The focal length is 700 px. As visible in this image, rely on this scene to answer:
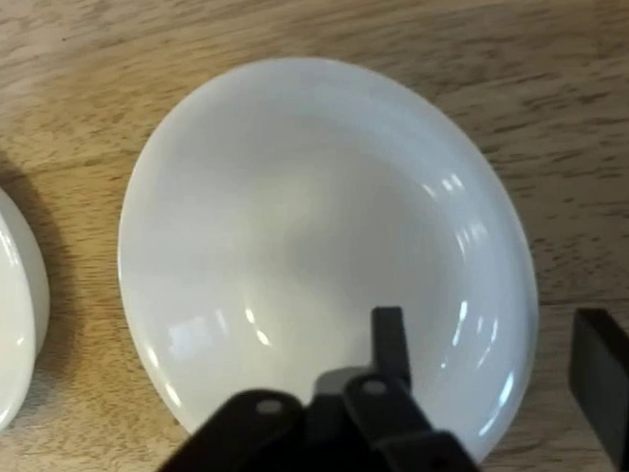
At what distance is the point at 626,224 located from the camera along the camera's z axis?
18.9 cm

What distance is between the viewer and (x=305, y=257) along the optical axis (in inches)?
8.83

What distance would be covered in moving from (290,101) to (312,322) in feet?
0.24

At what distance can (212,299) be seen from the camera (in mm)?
232

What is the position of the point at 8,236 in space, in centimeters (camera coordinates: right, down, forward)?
(-10.7, 0.1, 25.4)

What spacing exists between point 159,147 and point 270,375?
0.267 ft

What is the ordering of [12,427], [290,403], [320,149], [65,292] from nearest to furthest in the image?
[290,403]
[320,149]
[65,292]
[12,427]

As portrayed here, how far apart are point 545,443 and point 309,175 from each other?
4.41 inches

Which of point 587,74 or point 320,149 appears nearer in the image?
point 587,74

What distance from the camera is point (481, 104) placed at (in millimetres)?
202

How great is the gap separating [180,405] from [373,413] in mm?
128

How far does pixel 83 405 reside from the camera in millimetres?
308

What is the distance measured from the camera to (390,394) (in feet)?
0.40

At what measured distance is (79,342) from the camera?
0.30m

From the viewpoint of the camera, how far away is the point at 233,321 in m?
0.23

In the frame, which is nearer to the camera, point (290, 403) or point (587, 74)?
point (290, 403)

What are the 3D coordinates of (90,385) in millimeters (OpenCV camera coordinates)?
(-95, 64, 303)

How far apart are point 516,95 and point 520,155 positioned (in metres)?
0.02

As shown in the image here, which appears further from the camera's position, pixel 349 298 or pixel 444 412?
pixel 349 298

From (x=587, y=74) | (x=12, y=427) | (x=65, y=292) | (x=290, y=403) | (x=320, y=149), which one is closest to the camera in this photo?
(x=290, y=403)

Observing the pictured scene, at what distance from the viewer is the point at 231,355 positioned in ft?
0.76

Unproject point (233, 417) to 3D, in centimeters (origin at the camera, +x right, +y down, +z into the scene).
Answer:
(-1.3, 3.0, 11.5)

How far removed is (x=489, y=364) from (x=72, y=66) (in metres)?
0.19
